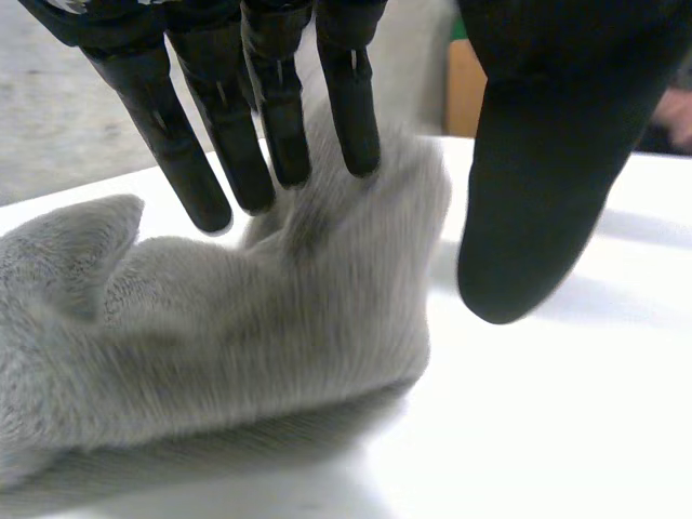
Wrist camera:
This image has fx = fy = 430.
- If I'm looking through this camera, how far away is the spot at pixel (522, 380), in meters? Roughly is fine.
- 0.25m
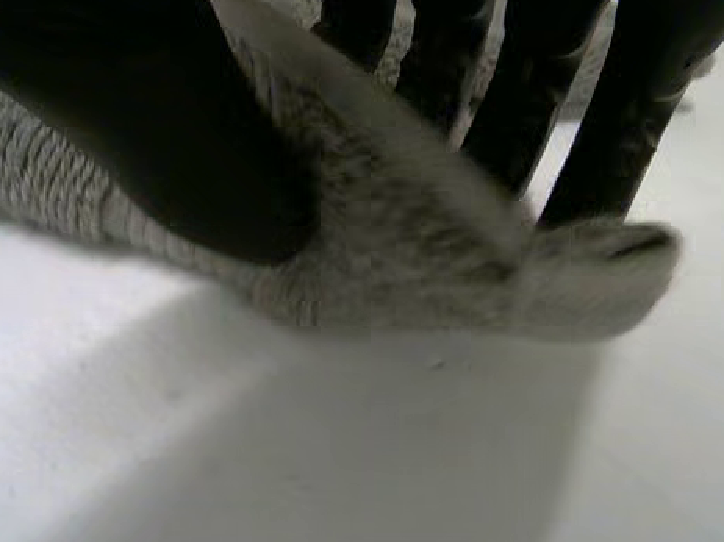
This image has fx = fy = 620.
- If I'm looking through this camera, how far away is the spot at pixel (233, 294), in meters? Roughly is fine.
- 0.14m
